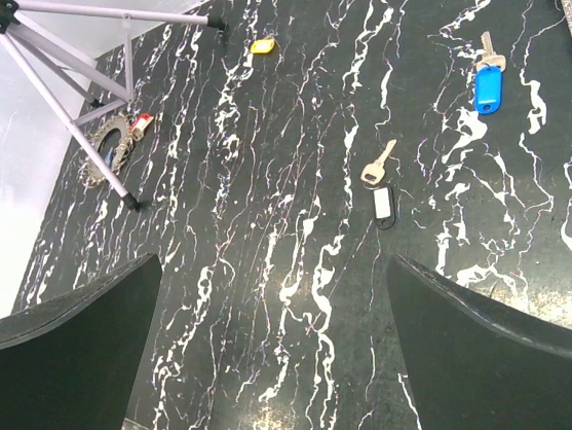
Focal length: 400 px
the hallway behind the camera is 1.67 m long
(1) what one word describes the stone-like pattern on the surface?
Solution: marbled
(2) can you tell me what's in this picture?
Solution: a dark, white-veined surface with some tagged keys scattered on it, a light metal stand at the upper left, and two dark gripper fingers at the bottom.
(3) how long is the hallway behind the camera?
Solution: the hallway is 1.67 m long.
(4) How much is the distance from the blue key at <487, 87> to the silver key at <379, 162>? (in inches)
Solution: 4.7 inches
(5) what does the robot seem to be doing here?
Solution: it looks like it's getting ready to pick up the scattered keys.
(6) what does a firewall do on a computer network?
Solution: filters or blocks unwanted traffic
